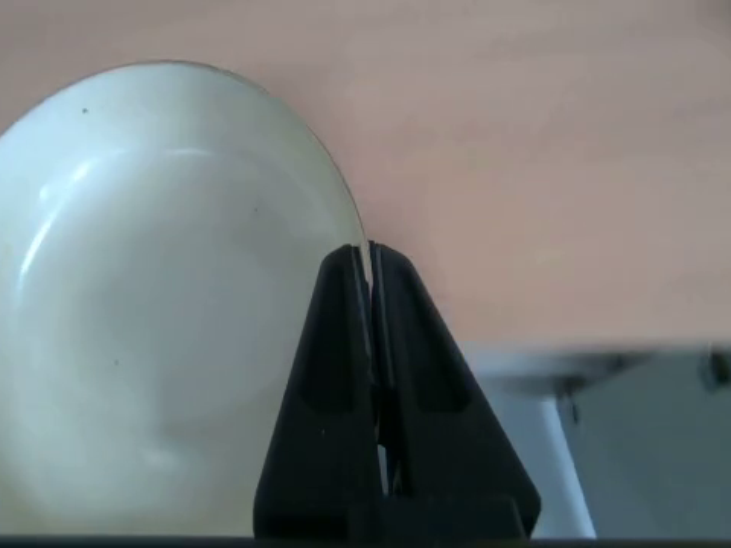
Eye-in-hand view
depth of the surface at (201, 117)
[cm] 14.9 cm
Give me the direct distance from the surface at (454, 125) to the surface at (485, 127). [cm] 1.5 cm
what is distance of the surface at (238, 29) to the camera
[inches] 12.4 in
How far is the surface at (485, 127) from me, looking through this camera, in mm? 258 mm
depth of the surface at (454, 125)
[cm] 26.1 cm
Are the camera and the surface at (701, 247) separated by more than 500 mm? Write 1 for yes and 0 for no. 0
